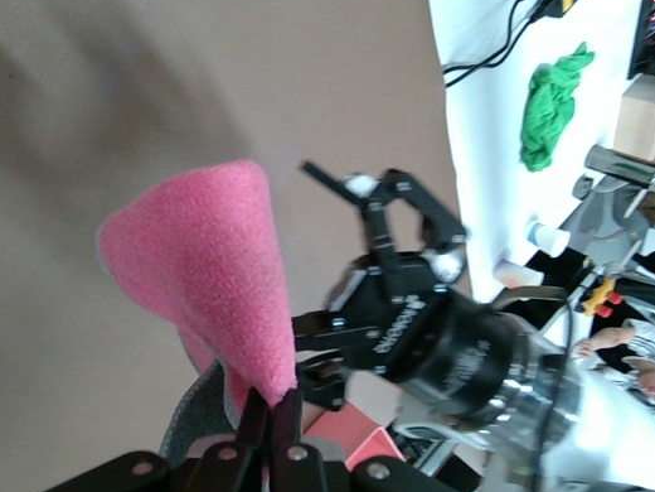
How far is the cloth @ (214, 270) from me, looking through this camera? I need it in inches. 5.9 inches.
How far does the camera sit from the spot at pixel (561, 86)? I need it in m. 0.916 metres.
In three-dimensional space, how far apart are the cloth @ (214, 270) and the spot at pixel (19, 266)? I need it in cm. 35.6 centimetres.
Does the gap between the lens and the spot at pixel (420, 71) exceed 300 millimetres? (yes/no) Yes.
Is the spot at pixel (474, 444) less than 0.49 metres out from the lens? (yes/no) Yes.
